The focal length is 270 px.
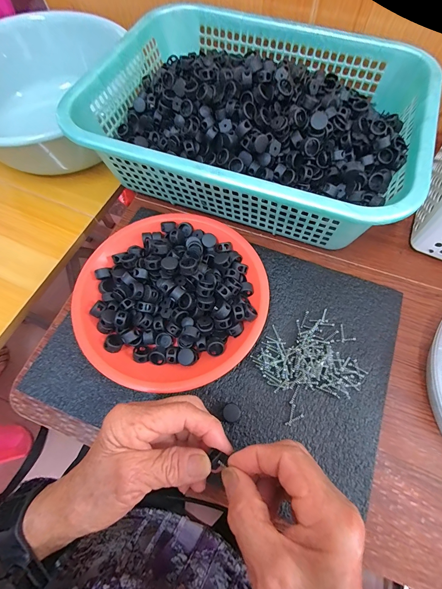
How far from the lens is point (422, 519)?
224 mm

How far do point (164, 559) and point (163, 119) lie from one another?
0.482 metres

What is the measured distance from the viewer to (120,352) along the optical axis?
0.271m

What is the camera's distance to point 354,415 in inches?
9.87

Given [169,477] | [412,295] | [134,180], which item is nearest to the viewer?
[169,477]

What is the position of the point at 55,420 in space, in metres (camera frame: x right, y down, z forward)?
(-0.162, 0.124, 0.267)

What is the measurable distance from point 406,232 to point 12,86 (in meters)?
0.658

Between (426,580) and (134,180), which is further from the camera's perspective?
(134,180)

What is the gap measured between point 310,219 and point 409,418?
0.221 meters

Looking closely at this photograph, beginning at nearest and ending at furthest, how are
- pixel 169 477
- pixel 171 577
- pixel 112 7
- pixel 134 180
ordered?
pixel 169 477
pixel 171 577
pixel 134 180
pixel 112 7

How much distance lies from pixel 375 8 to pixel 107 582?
2.209ft

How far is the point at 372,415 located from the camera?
0.250 meters

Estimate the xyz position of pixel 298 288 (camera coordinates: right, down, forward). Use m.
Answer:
(0.090, -0.006, 0.308)

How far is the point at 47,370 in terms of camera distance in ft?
0.907

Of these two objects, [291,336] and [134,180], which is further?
[134,180]

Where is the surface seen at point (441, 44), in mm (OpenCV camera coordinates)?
(284, -320, 352)

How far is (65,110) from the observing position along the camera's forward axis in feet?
1.007

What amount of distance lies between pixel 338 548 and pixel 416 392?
0.203 m

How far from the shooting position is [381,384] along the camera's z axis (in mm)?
262

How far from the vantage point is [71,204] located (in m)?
0.458

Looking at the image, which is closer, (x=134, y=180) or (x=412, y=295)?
(x=412, y=295)

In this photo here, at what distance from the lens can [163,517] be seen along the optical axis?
1.005 ft

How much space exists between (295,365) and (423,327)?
0.159 meters
